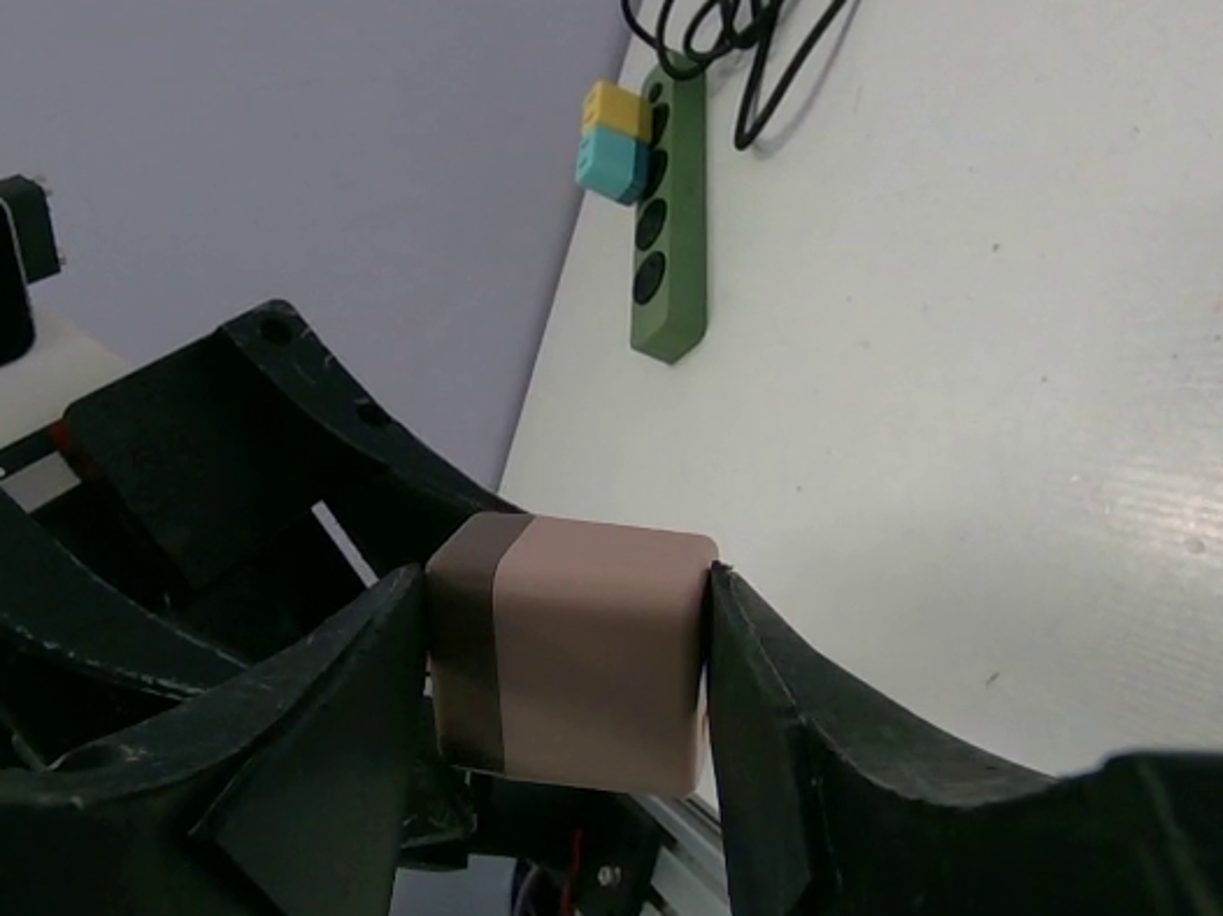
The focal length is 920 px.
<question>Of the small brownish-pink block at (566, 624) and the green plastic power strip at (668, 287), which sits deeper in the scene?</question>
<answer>green plastic power strip</answer>
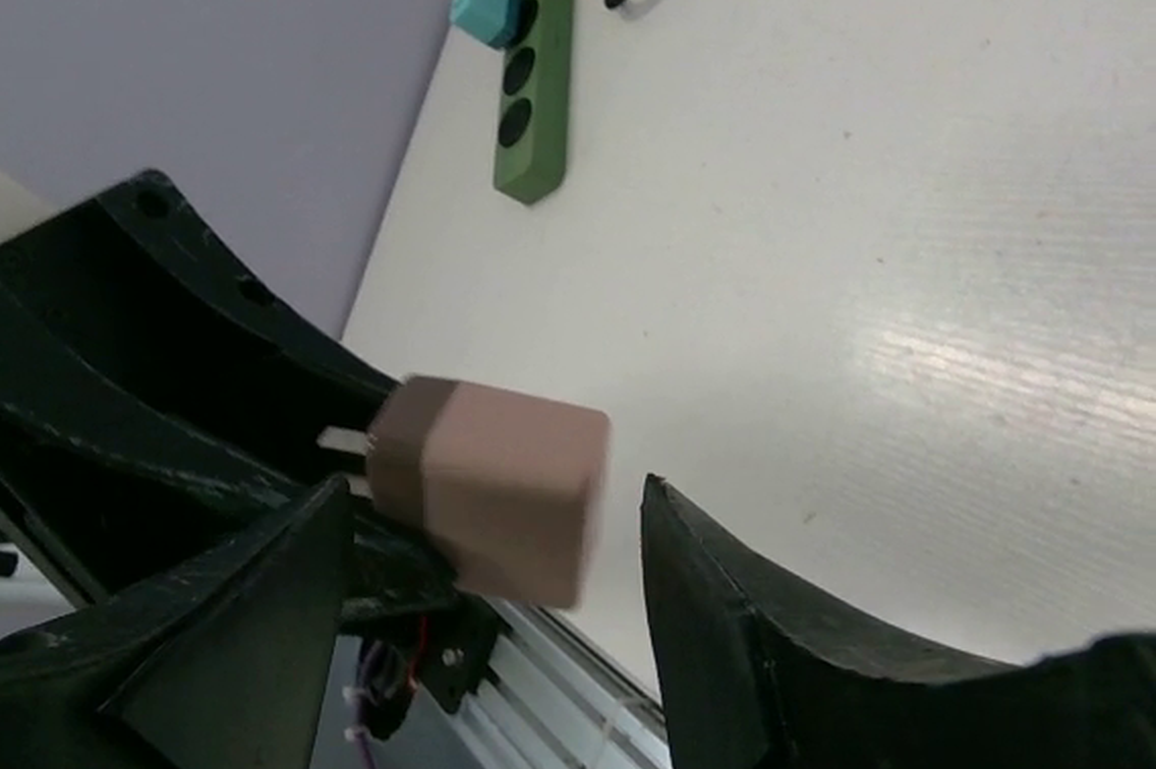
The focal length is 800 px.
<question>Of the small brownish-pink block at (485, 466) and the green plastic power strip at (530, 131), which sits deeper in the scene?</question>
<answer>green plastic power strip</answer>
